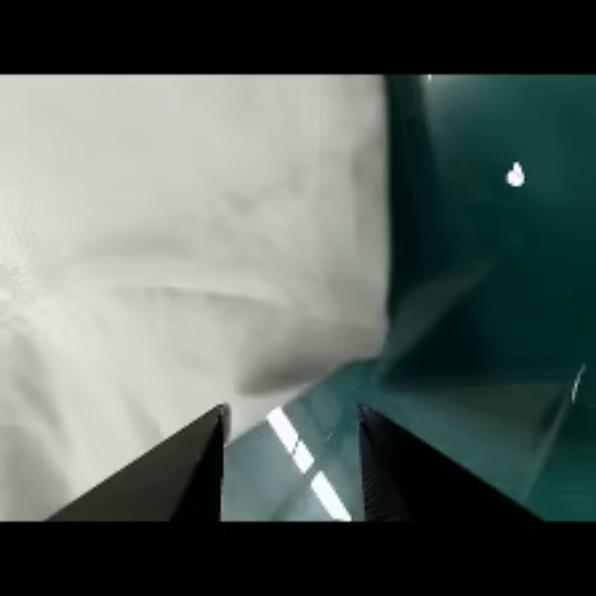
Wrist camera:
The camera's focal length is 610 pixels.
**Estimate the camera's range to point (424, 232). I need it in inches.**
6.1 inches

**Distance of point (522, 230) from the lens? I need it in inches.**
5.6 inches

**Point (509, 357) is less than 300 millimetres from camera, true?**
Yes

